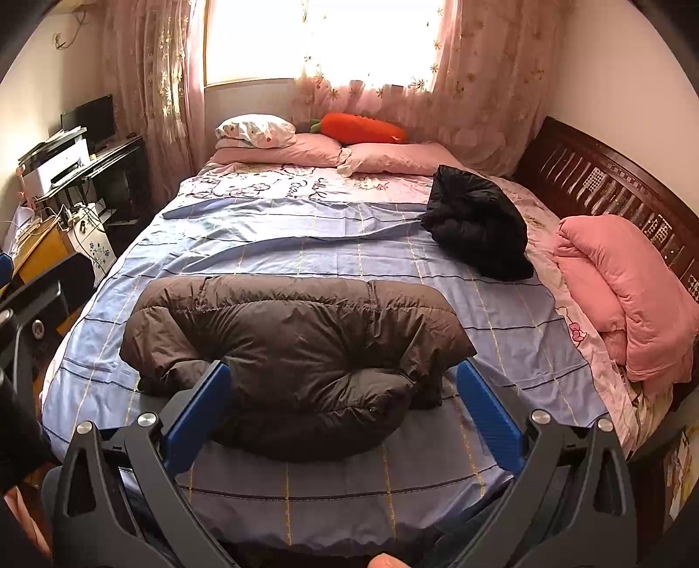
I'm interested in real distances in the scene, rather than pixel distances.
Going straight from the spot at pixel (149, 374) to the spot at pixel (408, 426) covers 40.8 cm.
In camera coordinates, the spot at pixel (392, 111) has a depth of 132.5 cm.
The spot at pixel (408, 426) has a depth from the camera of 39.4 cm.
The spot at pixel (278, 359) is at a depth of 32.1 cm.
